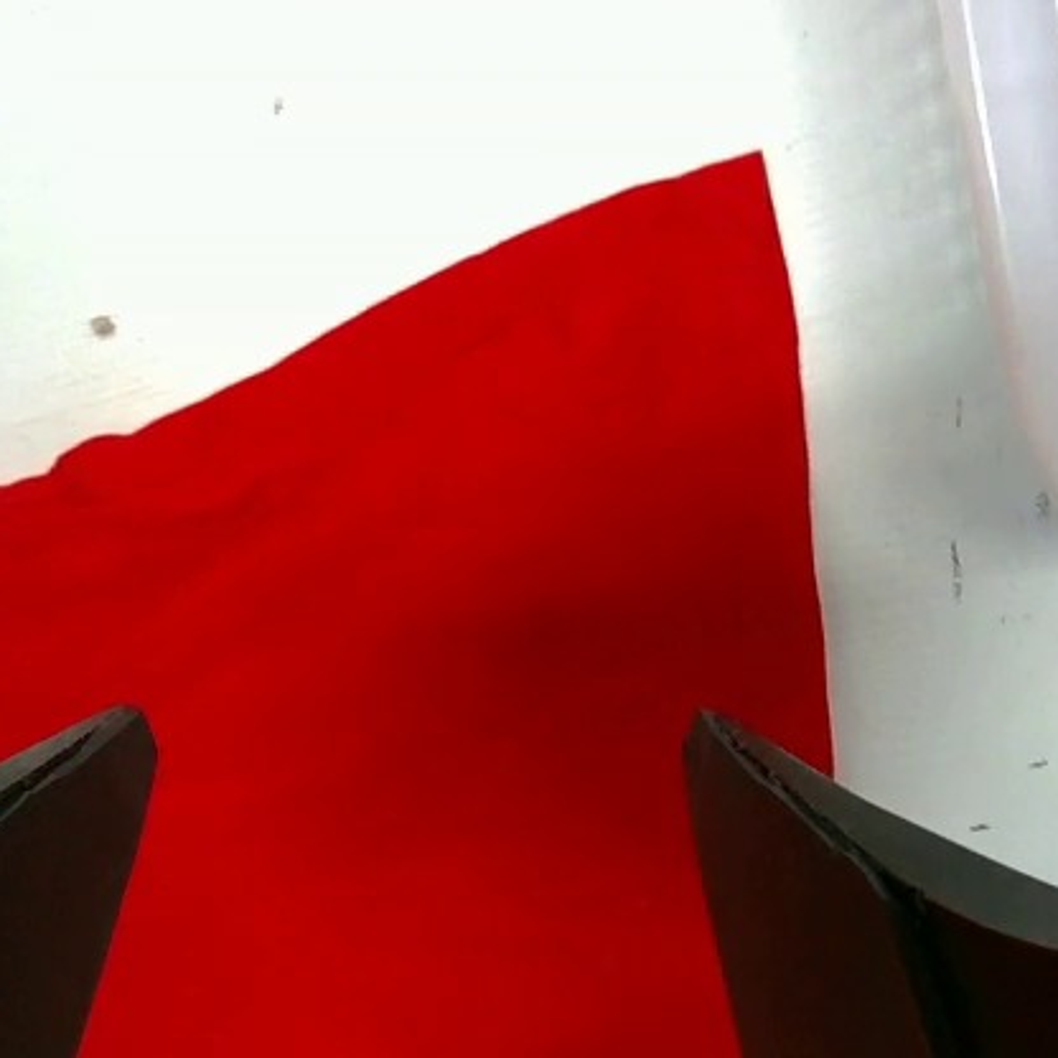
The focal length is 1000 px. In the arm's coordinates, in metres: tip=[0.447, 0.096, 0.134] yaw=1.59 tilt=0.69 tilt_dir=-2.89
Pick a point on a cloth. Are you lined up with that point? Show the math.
Cloth: pixel (420, 591)
Spot straight below the gripper: (519, 592)
Gap right in the picture ≈ -0.026 m
Gap up in the picture ≈ -0.001 m
Picture right, in the arm's axes = (cos(yaw), sin(yaw)) = (cos(1.59), sin(1.59)) = (-0.019, 1.000)
Picture up, in the arm's axes = (-sin(yaw), cos(yaw)) = (-1.000, -0.019)
Move = gap right · picture right + gap up · picture up = -0.026 · (-0.019, 1.000) + (-0.001) · (-1.000, -0.019) = (0.001, -0.026) m
New position = tip + move = (0.447, 0.096) + (0.001, -0.026) = (0.448, 0.070) m
Distance to move = √(0.001² + (-0.026)²) = 0.026 m
Lined up (within 0.02 m)? 0.026 ≥ 0.02, so no
